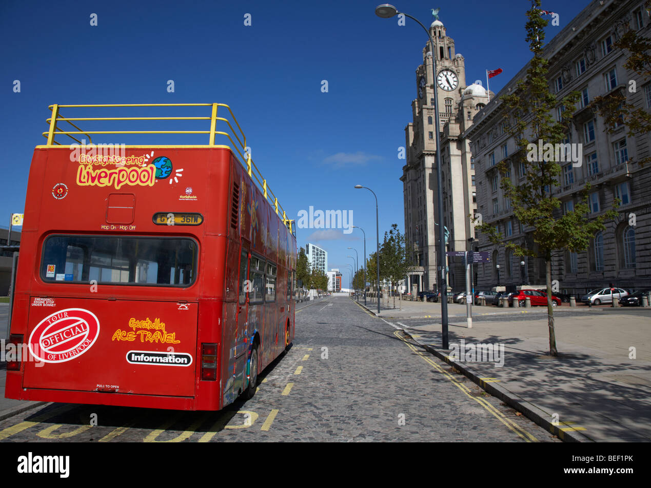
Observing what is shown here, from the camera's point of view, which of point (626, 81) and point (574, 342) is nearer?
point (574, 342)

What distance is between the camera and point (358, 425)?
5555 millimetres

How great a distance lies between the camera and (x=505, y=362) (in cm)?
978

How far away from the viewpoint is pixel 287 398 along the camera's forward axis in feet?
23.2

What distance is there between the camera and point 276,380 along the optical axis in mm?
8585

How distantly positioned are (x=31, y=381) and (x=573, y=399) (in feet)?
24.8

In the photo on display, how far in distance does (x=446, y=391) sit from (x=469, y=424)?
6.73 ft

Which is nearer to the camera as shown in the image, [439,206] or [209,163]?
[209,163]

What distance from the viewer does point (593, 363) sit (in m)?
9.45

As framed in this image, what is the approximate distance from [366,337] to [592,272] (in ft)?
121

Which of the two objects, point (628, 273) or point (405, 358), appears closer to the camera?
point (405, 358)

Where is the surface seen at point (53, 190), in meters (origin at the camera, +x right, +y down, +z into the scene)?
(-3.46, -0.68, 5.26)

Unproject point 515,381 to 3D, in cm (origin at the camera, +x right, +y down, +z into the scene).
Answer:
(357, 259, 779)

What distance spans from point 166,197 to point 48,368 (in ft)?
8.29

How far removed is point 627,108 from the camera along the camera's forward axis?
26.4ft

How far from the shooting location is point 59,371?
5.04 m

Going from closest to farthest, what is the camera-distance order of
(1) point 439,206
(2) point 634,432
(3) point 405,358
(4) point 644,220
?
(2) point 634,432
(3) point 405,358
(1) point 439,206
(4) point 644,220

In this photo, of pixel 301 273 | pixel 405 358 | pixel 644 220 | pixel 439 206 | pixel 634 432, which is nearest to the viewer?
pixel 634 432

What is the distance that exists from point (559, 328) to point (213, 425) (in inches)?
653

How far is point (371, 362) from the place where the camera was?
10813mm

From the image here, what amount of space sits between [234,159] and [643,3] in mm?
42489

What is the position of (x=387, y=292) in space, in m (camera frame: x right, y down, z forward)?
(7.69, 6.00, 51.35)

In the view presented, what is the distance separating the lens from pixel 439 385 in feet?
27.0
